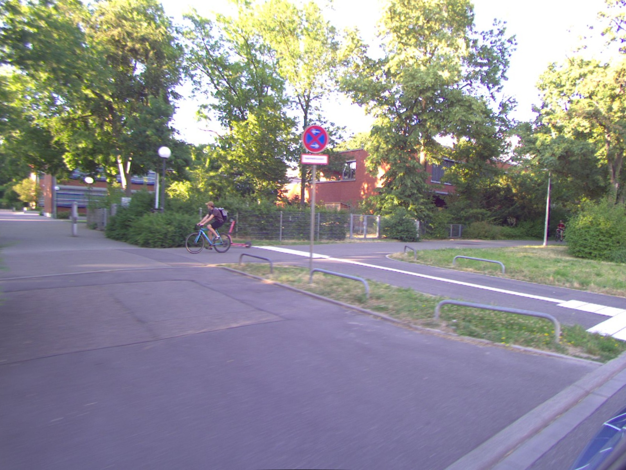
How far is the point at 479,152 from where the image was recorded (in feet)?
105

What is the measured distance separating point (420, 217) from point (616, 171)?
11.2 meters

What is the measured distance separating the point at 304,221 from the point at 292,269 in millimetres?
11138

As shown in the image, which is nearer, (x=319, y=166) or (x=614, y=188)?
(x=614, y=188)

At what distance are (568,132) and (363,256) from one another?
46.9ft

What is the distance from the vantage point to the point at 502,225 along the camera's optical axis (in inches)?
1287

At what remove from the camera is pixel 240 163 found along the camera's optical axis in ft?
113

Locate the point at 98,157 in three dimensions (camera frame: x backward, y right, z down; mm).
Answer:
(-31473, -17654, -6150)

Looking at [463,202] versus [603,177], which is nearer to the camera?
[603,177]

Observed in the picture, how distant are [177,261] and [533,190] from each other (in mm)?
35613

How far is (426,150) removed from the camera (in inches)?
1299

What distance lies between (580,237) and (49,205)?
55.3m

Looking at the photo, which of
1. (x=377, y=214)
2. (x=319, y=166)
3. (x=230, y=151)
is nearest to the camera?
(x=377, y=214)

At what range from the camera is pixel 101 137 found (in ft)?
84.9

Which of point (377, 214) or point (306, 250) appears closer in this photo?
point (306, 250)

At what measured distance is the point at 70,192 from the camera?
50.0 meters

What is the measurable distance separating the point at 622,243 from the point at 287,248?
13464 mm

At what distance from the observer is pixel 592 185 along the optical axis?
20333 millimetres

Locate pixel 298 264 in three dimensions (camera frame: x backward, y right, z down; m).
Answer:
(-10.92, -0.40, 0.81)

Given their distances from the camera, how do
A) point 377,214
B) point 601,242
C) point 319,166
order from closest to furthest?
1. point 601,242
2. point 377,214
3. point 319,166

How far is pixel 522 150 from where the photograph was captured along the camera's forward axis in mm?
19023

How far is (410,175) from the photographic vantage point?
27.3 meters

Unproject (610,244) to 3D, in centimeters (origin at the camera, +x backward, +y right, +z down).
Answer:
(-1594, 1199, 36)
